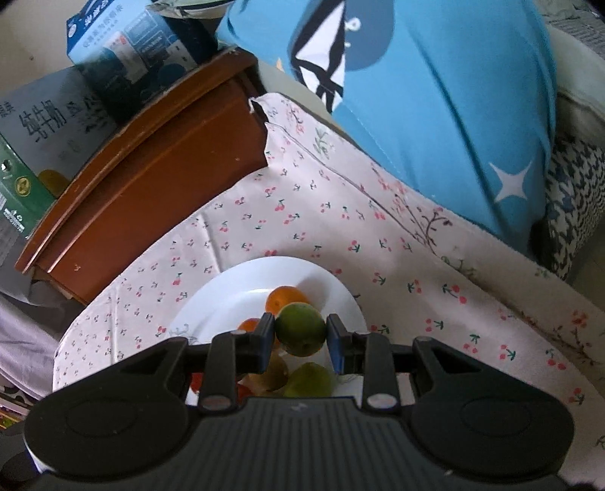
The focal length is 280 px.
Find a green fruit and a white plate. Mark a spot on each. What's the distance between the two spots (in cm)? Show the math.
Green fruit: pixel (299, 323), depth ~ 12.9 cm
White plate: pixel (234, 297), depth ~ 25.9 cm
Difference in the image plane ~ 6.1 cm
Depth difference = 25.9 - 12.9 = 13.0 cm
Total distance = sqrt(difference in the image plane**2 + depth difference**2) = sqrt(6.1**2 + 13.0**2) = 14.4 cm
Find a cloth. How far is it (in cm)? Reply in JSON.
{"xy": [322, 203], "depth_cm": 28.5}
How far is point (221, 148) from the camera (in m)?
0.348
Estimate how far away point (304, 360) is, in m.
0.194
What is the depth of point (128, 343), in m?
0.300
